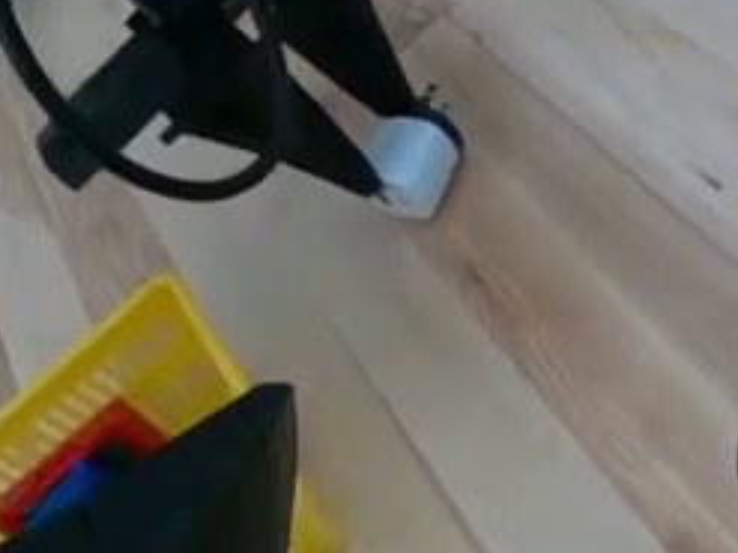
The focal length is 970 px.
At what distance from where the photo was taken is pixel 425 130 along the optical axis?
369 mm

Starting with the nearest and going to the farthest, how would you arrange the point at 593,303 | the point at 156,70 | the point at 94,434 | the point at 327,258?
the point at 156,70 → the point at 593,303 → the point at 94,434 → the point at 327,258

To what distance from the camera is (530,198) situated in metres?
0.362

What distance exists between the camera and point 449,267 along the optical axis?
364 mm

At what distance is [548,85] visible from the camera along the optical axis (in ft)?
1.260

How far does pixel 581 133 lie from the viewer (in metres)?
0.365

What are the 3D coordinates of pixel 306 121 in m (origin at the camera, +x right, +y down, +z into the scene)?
(-0.022, -0.055, 0.344)

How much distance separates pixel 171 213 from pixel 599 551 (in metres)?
0.255

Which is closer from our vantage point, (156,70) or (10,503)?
(156,70)

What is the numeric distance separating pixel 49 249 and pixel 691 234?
31.0 centimetres

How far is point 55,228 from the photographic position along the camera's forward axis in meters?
0.488

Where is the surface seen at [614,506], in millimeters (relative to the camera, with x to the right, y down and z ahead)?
(75, 70, 291)

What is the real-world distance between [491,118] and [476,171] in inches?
1.04

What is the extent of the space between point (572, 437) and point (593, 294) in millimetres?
52

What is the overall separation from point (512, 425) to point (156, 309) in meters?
0.132

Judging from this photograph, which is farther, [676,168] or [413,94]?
[413,94]

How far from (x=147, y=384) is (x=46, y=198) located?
178mm

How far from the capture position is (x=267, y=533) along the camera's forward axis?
93 millimetres

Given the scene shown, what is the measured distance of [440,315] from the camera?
0.355 m

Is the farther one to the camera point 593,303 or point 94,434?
point 94,434

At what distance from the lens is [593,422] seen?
12.09 inches

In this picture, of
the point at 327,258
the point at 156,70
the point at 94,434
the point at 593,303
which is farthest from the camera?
the point at 327,258

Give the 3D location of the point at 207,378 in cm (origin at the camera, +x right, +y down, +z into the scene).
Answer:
(-6.1, 3.9, 37.6)
